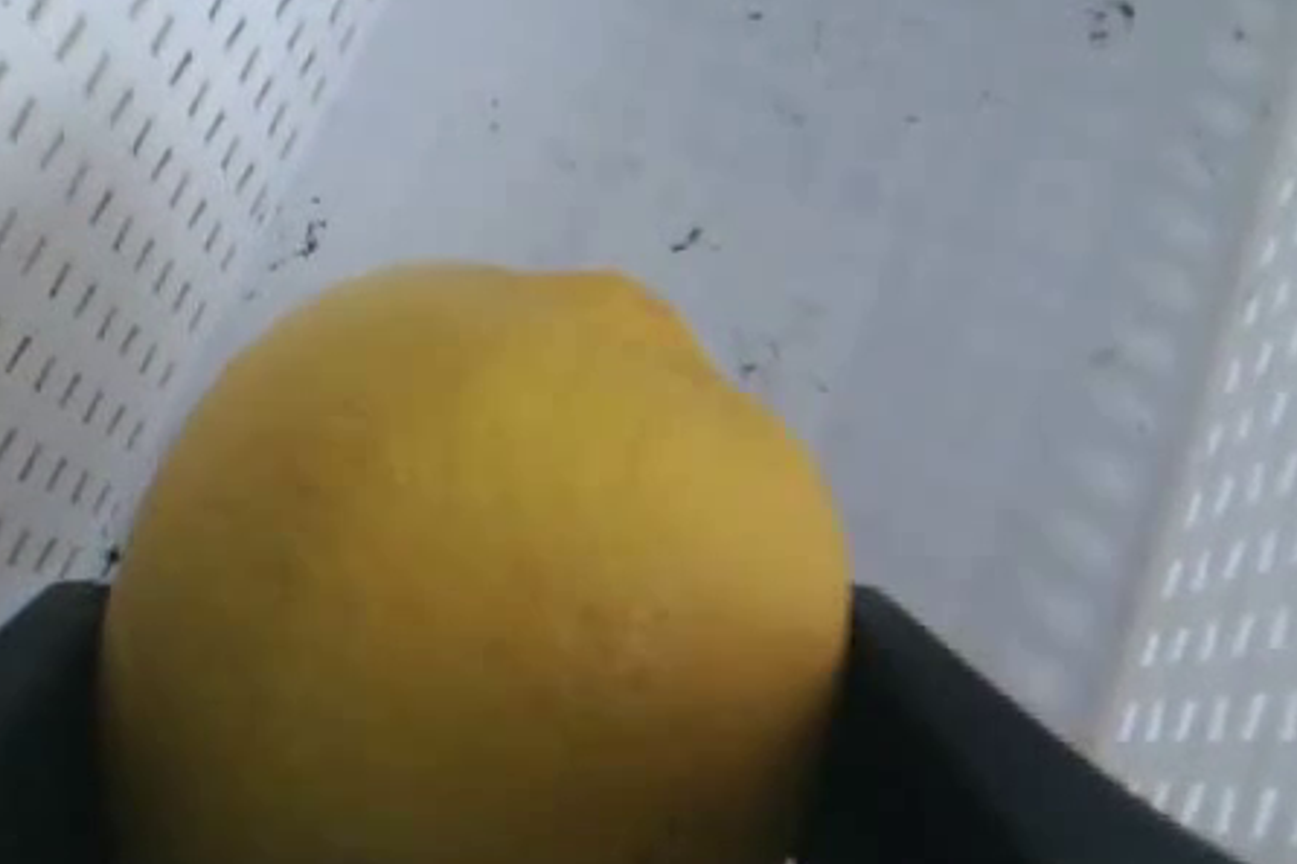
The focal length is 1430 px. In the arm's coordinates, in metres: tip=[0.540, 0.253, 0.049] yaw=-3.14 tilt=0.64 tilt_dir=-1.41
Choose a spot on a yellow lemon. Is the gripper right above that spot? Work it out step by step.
Yellow lemon: at (475, 629)
Going straight down, the gripper lands at: (471, 689)
Error right in the picture ≈ 0.003 m
Error up in the picture ≈ 0.003 m
Picture right, in the arm's axes = (cos(yaw), sin(yaw)) = (cos(-3.14), sin(-3.14)) = (-1.000, -0.002)
Picture up, in the arm's axes = (-sin(yaw), cos(yaw)) = (0.002, -1.000)
Move = error right · picture right + error up · picture up = 0.003 · (-1.000, -0.002) + 0.003 · (0.002, -1.000) = (-0.003, -0.003) m
New position = tip + move = (0.540, 0.253) + (-0.003, -0.003) = (0.537, 0.250) m
Length of the move = √((-0.003)² + (-0.003)²) = 0.004 m
Lined up (within 0.02 m)? 0.004 < 0.02, so yes
